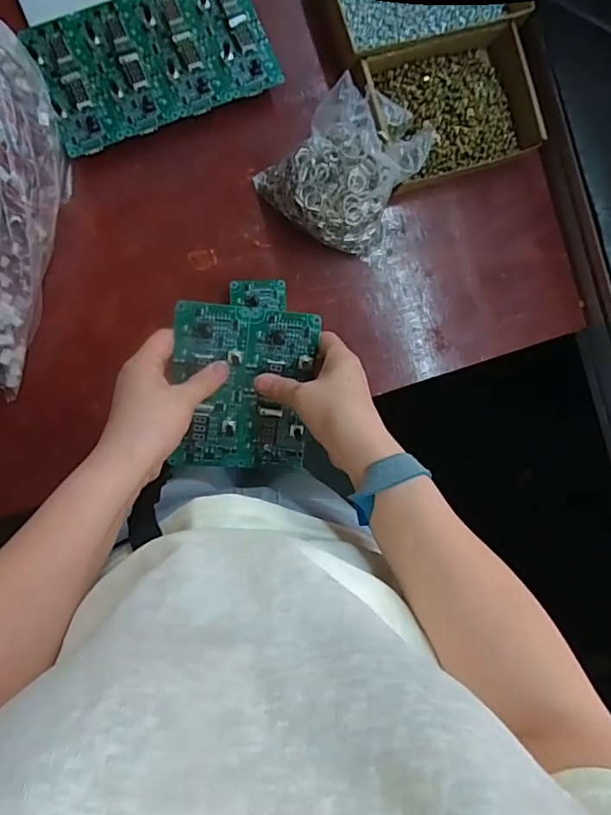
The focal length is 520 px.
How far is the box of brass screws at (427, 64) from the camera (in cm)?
57.0
